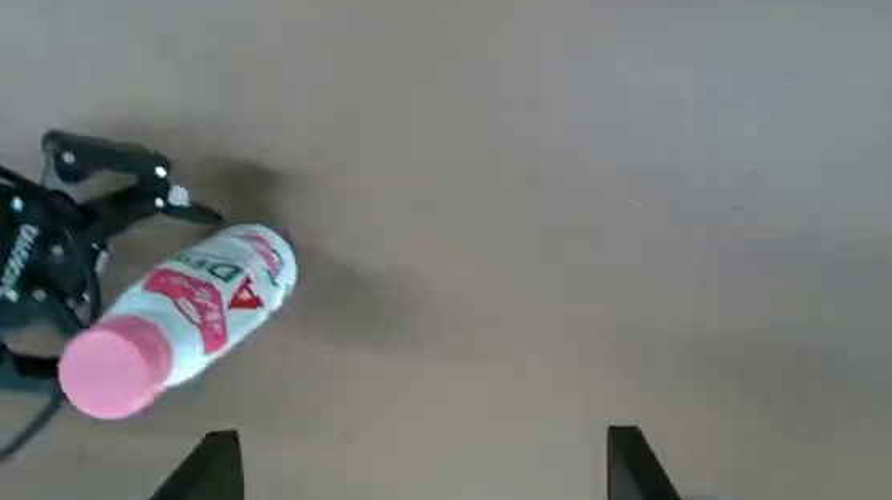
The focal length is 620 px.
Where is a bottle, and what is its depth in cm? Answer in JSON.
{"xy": [207, 297], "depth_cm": 32.4}
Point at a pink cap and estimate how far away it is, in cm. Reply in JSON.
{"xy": [114, 369], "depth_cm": 26.1}
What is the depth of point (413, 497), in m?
0.478
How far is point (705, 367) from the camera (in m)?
0.466
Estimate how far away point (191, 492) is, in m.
0.113
